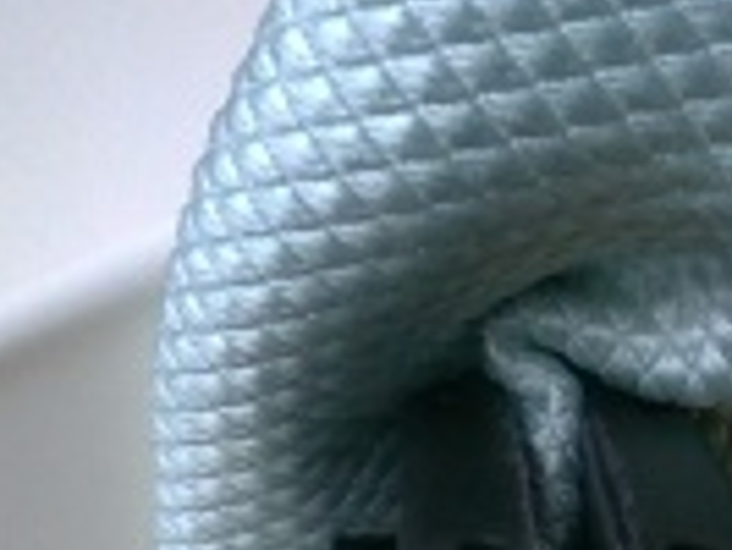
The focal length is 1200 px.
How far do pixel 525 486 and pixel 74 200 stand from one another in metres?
0.213

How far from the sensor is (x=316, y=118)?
0.278 feet

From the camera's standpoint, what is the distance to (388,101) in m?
0.083

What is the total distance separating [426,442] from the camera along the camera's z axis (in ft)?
0.296

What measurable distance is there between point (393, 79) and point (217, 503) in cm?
3.6

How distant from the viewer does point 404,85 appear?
0.273ft

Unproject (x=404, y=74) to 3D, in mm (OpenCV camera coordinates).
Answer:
(3, -13, 83)

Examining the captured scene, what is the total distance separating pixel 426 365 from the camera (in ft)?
0.318

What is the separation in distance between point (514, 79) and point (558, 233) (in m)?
0.013

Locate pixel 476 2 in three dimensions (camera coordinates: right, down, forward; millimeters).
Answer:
(7, -18, 82)

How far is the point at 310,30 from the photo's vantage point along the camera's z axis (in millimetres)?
84

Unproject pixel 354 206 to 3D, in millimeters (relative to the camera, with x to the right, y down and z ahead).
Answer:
(-1, -5, 86)

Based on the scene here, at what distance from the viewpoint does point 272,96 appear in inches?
3.39

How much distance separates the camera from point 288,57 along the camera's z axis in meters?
0.085

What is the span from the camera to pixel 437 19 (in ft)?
0.270
